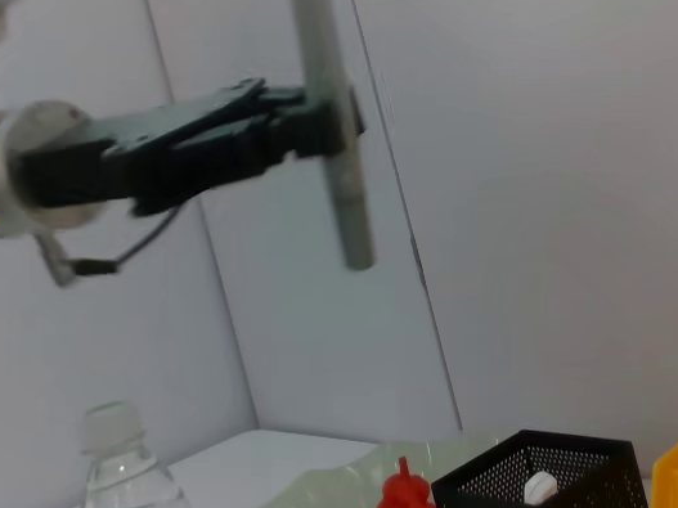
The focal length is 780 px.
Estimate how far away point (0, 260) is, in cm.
85.3
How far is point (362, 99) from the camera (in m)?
0.732
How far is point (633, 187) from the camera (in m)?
0.544
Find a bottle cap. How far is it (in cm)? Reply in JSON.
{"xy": [109, 426], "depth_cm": 40.5}
